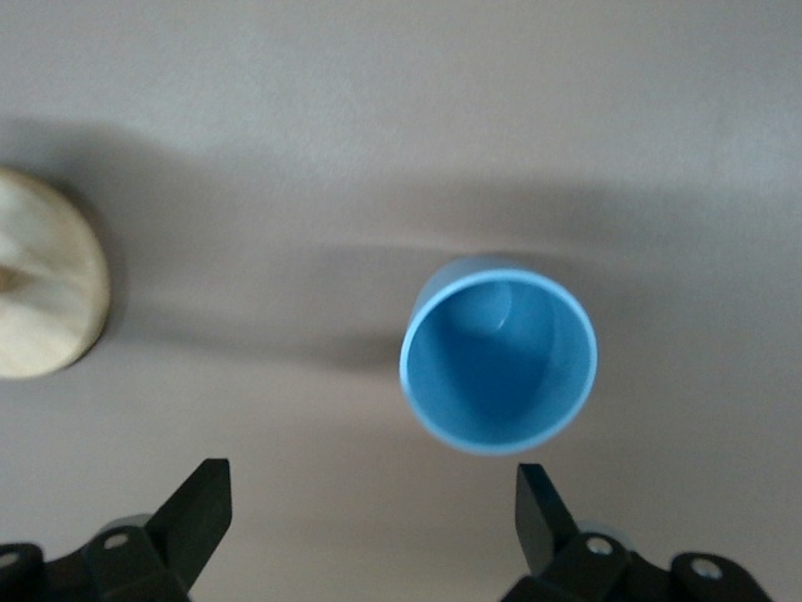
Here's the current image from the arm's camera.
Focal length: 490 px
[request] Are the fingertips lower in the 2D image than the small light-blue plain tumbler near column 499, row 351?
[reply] Yes.
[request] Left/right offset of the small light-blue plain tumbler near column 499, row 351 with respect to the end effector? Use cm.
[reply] Seen from the wrist camera, the small light-blue plain tumbler near column 499, row 351 is offset from the fingertips by 6.5 centimetres right.
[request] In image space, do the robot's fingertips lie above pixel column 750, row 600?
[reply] Yes.
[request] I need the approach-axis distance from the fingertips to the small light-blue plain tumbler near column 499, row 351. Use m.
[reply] In the gripper's forward direction, the gap from the tips to the small light-blue plain tumbler near column 499, row 351 measures 0.123 metres.
